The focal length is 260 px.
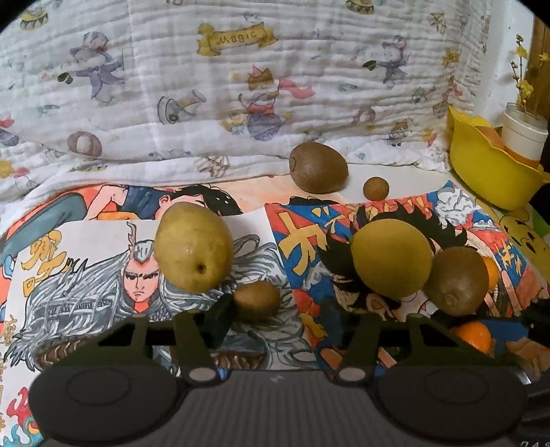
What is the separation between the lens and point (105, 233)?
0.19m

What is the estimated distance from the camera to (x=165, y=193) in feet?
0.76

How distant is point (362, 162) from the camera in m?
0.32

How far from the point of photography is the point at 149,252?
0.19m

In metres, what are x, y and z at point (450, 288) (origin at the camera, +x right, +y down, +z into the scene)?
(0.125, 0.037, 0.151)

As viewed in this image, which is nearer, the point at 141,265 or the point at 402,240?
the point at 402,240

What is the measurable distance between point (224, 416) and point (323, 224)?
20.1cm

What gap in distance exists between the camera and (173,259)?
142 millimetres

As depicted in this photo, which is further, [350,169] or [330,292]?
[350,169]

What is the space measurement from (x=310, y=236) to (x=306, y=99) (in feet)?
0.48

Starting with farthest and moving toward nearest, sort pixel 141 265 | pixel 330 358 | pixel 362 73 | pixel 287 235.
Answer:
pixel 362 73, pixel 287 235, pixel 141 265, pixel 330 358

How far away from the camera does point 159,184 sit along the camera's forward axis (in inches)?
8.99

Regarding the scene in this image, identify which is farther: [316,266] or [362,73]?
[362,73]

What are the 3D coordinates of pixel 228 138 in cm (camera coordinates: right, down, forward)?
(-4.9, -9.9, 23.7)

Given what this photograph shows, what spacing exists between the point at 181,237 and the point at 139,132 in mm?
136

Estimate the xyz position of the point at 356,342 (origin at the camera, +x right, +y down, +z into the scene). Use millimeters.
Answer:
(26, 34, 76)

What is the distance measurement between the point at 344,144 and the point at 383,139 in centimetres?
7.1

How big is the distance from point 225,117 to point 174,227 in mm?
135

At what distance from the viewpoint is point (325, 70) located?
8.63 inches

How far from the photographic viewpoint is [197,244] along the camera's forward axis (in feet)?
0.47

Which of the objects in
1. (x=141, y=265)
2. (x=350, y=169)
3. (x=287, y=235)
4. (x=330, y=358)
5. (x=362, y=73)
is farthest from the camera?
(x=350, y=169)

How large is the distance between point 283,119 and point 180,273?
0.19 m

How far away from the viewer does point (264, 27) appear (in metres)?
0.17
